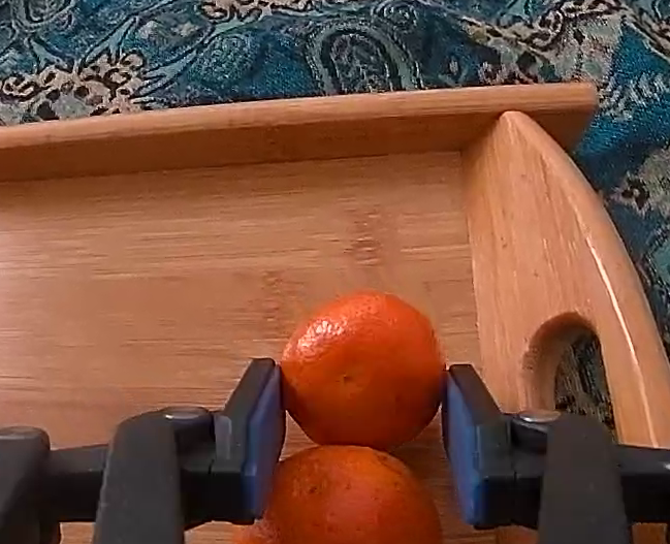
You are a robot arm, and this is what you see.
Which is closer: the tangerine at pixel [363, 372], the spot at [453, 191]?
=> the tangerine at pixel [363, 372]
Need depth of the spot at [518, 215] from the camera.
=> about 19.7 cm
camera to the spot at [214, 245] distance pls
=> about 22.2 cm
Tell me how much more distant the spot at [458, 215] is than the spot at [361, 324].
=> about 7.6 cm
